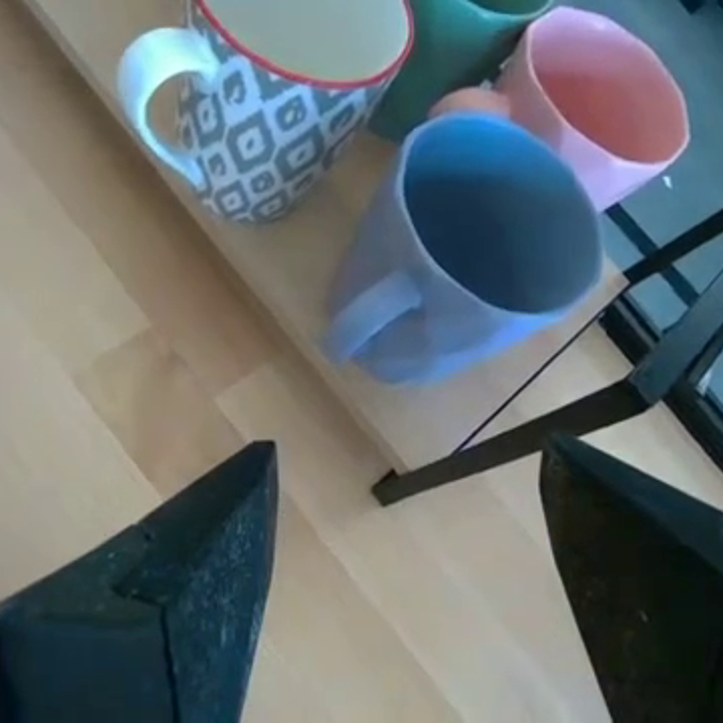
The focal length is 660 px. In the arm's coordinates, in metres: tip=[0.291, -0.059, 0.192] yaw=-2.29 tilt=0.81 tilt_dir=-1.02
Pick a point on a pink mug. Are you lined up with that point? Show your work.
Pink mug: at (587, 87)
Where the gripper would land if lowered vertically: (238, 580)
Gap right in the picture ~ 0.137 m
Gap up in the picture ~ 0.221 m
Picture right, in the arm's axes = (cos(yaw), sin(yaw)) = (cos(-2.29), sin(-2.29)) = (-0.659, -0.752)
Picture up, in the arm's axes = (-sin(yaw), cos(yaw)) = (0.752, -0.659)
Move = gap right * picture right + gap up * picture up = 0.137 * (-0.659, -0.752) + 0.221 * (0.752, -0.659) = (0.076, -0.249) m
New position = tip + move = (0.291, -0.059) + (0.076, -0.249) = (0.367, -0.308) m
Length of the move = sqrt(0.076**2 + (-0.249)**2) = 0.260 m
Lined up (within 0.02 m)? 0.260 >= 0.02, so no
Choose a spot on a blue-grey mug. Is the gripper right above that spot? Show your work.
Blue-grey mug: at (472, 264)
Where the gripper would land if lowered vertically: (238, 580)
Gap right in the picture ~ 0.083 m
Gap up in the picture ~ 0.128 m
Picture right, in the arm's axes = (cos(yaw), sin(yaw)) = (cos(-2.29), sin(-2.29)) = (-0.659, -0.752)
Picture up, in the arm's axes = (-sin(yaw), cos(yaw)) = (0.752, -0.659)
Move = gap right * picture right + gap up * picture up = 0.083 * (-0.659, -0.752) + 0.128 * (0.752, -0.659) = (0.042, -0.147) m
New position = tip + move = (0.291, -0.059) + (0.042, -0.147) = (0.333, -0.206) m
Length of the move = sqrt(0.042**2 + (-0.147)**2) = 0.153 m
Lined up (within 0.02 m)? 0.153 >= 0.02, so no
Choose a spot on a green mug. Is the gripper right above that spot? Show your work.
Green mug: at (466, 29)
Where the gripper would land if lowered vertically: (238, 580)
Gap right in the picture ~ 0.067 m
Gap up in the picture ~ 0.222 m
Picture right, in the arm's axes = (cos(yaw), sin(yaw)) = (cos(-2.29), sin(-2.29)) = (-0.659, -0.752)
Picture up, in the arm's axes = (-sin(yaw), cos(yaw)) = (0.752, -0.659)
Move = gap right * picture right + gap up * picture up = 0.067 * (-0.659, -0.752) + 0.222 * (0.752, -0.659) = (0.123, -0.197) m
New position = tip + move = (0.291, -0.059) + (0.123, -0.197) = (0.414, -0.256) m
Length of the move = sqrt(0.123**2 + (-0.197)**2) = 0.232 m
Lined up (within 0.02 m)? 0.232 >= 0.02, so no
